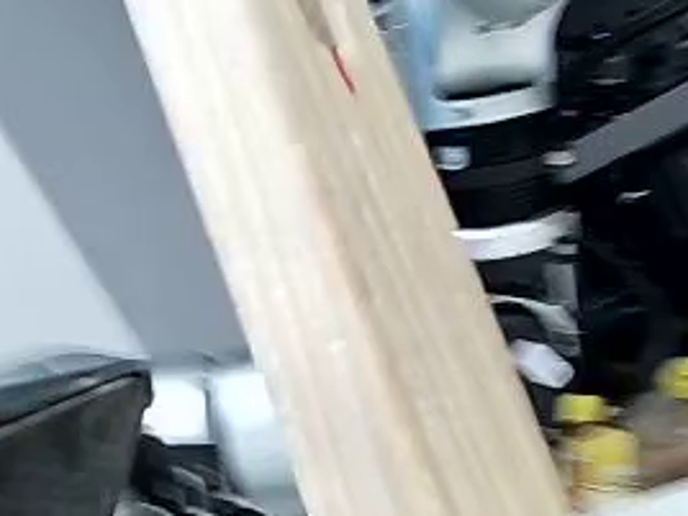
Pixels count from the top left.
The distance between the lens and the spot at pixel (447, 152) is 34 cm.
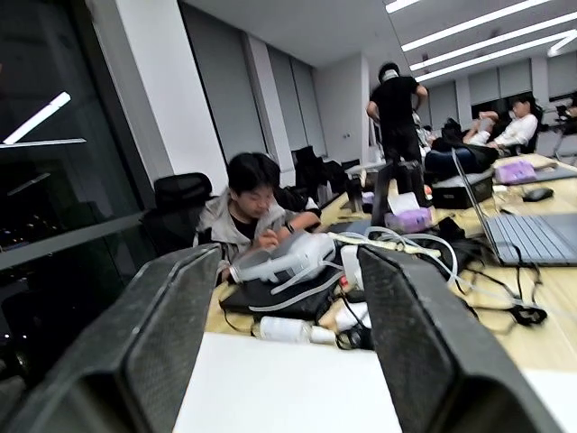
The distance between the lens and the spot at pixel (336, 326) is 50 cm.
